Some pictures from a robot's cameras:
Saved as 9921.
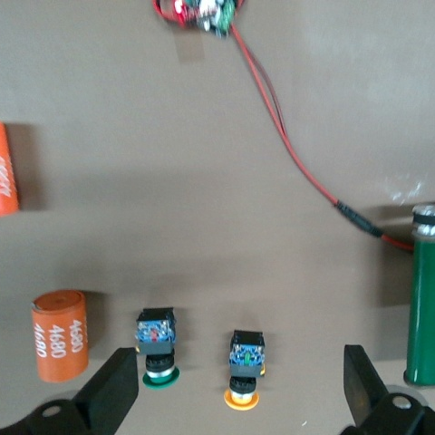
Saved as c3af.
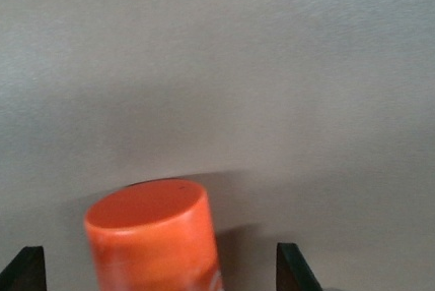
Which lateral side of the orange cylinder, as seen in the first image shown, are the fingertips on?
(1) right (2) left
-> (1) right
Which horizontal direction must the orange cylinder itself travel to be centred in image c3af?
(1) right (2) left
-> (1) right
